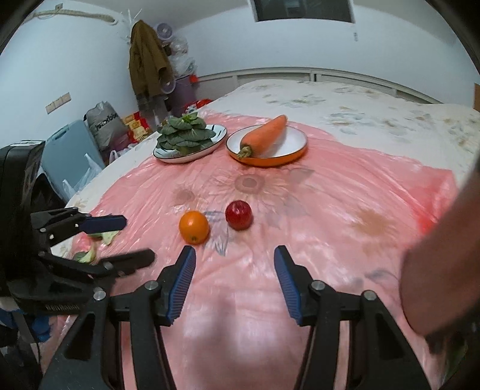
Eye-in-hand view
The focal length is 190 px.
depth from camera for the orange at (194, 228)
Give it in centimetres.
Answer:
22.0 centimetres.
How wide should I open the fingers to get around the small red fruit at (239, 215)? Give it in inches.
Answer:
1.3 inches.
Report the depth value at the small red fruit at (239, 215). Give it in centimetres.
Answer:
22.0 centimetres.
